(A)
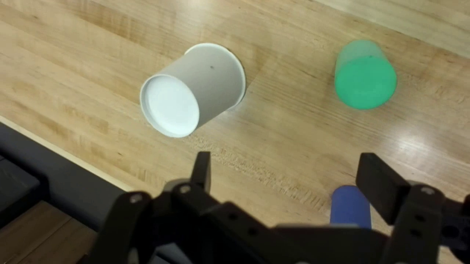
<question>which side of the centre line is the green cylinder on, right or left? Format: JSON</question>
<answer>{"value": "right"}</answer>
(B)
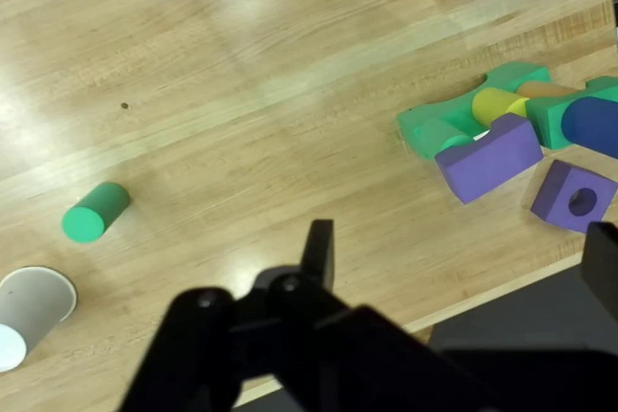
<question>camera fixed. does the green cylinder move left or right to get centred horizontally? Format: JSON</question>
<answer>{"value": "right"}</answer>
